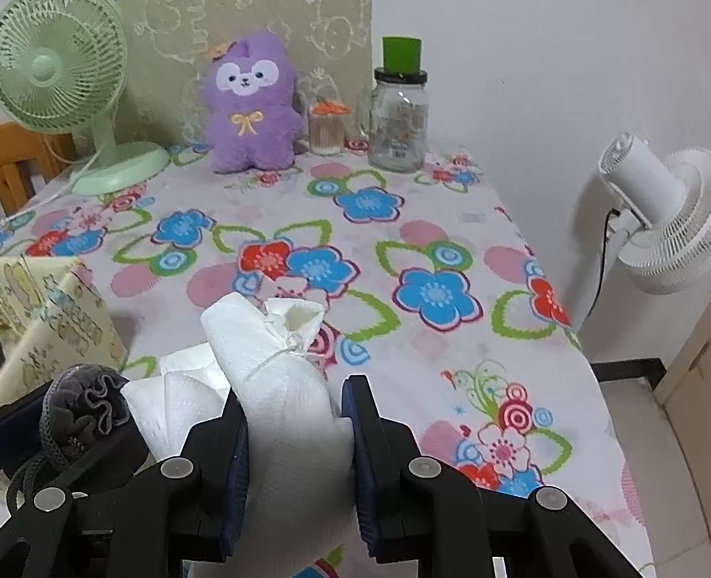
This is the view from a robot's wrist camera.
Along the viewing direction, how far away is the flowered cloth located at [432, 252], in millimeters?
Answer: approximately 428 mm
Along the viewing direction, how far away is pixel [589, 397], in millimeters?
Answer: approximately 289 mm
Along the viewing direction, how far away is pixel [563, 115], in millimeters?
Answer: approximately 666 mm
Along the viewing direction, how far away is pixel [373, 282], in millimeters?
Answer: approximately 387 mm
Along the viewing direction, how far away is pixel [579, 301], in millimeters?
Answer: approximately 954 mm
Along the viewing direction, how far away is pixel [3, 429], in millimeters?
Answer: approximately 92 mm
